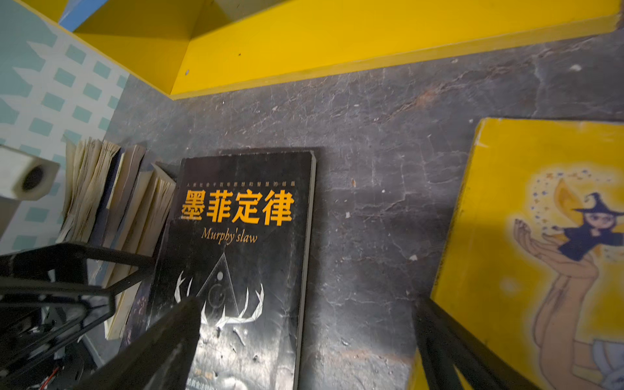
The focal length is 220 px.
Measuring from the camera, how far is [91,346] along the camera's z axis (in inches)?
11.87

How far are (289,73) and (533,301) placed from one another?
247 mm

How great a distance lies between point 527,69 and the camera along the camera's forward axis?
0.139 metres

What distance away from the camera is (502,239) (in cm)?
11.4

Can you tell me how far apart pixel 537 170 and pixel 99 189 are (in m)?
0.573

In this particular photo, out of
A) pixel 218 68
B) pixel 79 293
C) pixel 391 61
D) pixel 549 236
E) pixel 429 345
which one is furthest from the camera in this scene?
pixel 218 68

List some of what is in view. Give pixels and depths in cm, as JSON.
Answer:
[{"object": "yellow book", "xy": [540, 236], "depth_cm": 10.7}]

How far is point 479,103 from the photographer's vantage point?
5.83 inches

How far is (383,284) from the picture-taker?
0.485 feet

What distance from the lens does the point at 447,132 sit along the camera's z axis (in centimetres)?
15.3

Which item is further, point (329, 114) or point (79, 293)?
point (329, 114)

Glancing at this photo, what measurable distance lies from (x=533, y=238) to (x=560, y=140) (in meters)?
0.049

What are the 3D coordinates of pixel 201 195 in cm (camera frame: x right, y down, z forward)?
(-10.5, 0.8, 21.7)

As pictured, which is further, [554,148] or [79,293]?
[79,293]

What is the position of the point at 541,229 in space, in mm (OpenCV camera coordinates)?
(116, 20, 107)

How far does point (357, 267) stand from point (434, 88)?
5.46 inches

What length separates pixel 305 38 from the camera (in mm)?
234

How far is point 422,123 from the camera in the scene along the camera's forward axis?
163 mm
